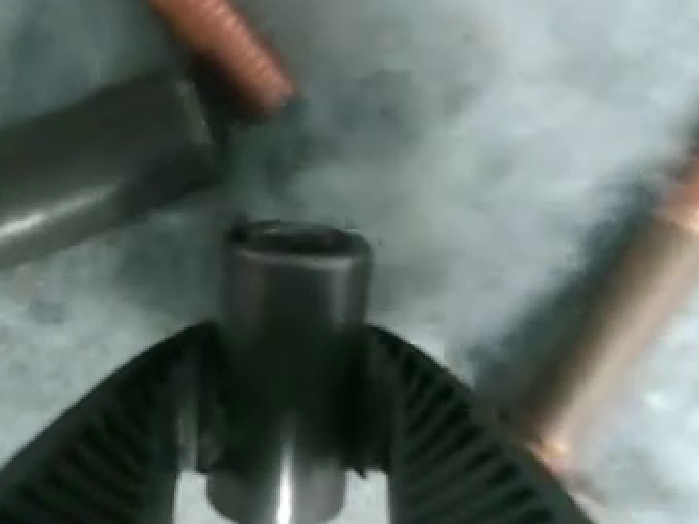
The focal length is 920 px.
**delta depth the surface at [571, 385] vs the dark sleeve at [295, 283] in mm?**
20 mm.

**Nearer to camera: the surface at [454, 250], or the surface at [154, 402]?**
The surface at [154, 402].

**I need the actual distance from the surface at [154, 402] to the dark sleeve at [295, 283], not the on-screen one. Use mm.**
21 mm.

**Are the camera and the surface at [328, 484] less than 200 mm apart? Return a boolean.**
True

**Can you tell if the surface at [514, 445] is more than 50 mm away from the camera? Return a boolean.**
True

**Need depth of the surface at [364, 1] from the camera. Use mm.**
124 mm.

